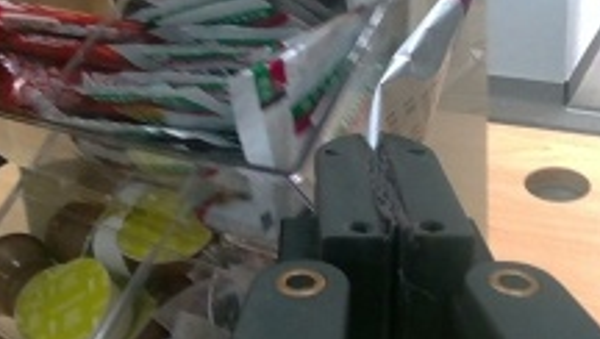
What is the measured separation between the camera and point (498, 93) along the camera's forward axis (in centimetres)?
195.6

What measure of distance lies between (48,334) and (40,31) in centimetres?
15.3

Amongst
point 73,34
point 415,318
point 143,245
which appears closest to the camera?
point 415,318

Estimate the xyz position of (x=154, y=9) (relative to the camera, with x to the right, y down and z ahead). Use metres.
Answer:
(-0.064, -0.071, 0.266)

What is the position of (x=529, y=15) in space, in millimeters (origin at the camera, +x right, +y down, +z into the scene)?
(693, -466, 1785)

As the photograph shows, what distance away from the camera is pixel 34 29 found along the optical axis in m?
0.241

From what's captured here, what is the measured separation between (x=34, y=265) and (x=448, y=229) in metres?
0.342

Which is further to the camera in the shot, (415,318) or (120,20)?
(120,20)

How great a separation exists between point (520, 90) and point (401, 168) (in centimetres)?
195.4

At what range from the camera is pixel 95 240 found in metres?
0.369

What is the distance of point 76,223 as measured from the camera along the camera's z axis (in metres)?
0.380

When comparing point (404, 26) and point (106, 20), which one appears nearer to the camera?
point (404, 26)

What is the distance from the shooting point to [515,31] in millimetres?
1833

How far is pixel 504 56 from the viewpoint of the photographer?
189.8 centimetres

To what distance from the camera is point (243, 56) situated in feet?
0.757

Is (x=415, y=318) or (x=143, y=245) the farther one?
(x=143, y=245)

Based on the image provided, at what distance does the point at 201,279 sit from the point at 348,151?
0.227 meters

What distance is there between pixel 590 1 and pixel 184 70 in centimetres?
202.0

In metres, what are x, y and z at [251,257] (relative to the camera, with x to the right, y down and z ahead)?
(-0.025, 0.045, 0.312)

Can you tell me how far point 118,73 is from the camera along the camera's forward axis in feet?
0.845

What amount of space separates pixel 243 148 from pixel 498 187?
34.3cm

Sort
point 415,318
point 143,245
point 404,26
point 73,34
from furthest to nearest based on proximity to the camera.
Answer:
point 143,245, point 73,34, point 404,26, point 415,318

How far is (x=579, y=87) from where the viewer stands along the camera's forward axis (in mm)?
1937
